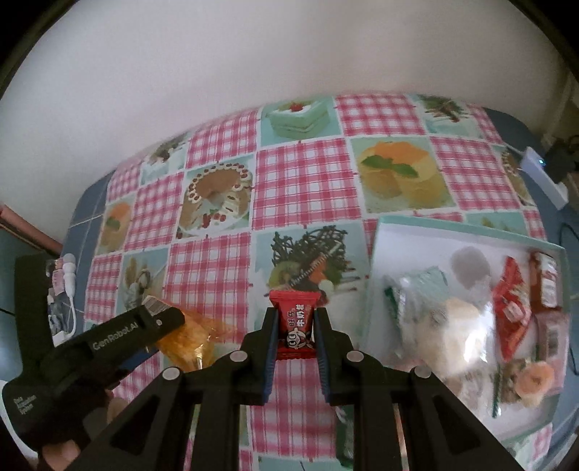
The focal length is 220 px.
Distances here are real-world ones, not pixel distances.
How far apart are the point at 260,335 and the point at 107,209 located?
1.569 ft

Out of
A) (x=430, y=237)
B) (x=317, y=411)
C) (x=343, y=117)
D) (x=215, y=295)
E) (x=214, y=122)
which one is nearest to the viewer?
(x=317, y=411)

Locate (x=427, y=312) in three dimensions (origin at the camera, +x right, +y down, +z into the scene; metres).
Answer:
(0.085, 0.036, 0.120)

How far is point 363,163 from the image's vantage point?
0.242 m

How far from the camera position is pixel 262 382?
2.72 inches

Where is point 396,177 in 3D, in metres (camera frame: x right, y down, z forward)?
(0.120, -0.090, 0.228)

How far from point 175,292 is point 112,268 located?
0.174 m

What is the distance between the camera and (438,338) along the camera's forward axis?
11.2cm

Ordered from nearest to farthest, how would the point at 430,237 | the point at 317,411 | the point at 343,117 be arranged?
1. the point at 317,411
2. the point at 430,237
3. the point at 343,117

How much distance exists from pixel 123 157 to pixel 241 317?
0.508 m

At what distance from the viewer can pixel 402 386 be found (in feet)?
0.208

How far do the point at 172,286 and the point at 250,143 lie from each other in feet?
0.726

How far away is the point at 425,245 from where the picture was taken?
195mm

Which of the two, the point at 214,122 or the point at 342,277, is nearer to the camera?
the point at 342,277

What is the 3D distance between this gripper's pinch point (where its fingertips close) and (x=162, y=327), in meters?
0.104

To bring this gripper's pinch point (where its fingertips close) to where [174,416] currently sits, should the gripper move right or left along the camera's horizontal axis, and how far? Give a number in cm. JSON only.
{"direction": "left", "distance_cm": 3.8}

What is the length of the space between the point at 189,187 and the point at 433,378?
0.341 metres

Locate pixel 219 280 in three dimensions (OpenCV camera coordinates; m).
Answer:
(-0.081, 0.028, 0.234)

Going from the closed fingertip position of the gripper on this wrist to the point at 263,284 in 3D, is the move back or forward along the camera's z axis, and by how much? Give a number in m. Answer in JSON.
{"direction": "forward", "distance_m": 0.092}

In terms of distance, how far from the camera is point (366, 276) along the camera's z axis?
0.201m

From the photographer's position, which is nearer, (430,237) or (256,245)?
(430,237)

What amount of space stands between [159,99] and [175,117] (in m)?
0.054

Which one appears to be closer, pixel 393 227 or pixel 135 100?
pixel 393 227

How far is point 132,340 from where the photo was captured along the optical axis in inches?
3.65

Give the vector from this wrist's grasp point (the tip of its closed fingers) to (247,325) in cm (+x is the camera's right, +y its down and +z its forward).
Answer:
(-4.6, 3.3, 8.1)

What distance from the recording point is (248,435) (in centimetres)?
16.7

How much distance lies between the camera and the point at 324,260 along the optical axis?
216 mm
